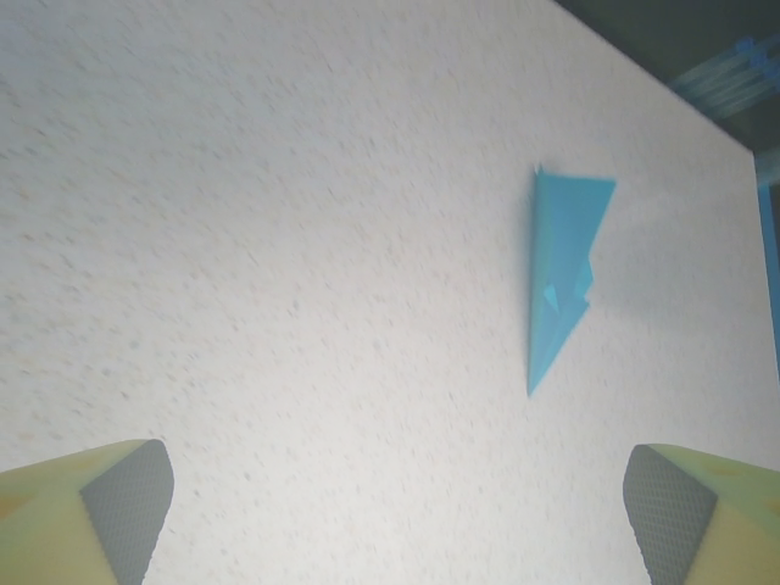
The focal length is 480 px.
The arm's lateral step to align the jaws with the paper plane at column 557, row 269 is 135 mm to the right.
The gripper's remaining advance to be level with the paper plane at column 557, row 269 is 301 mm.
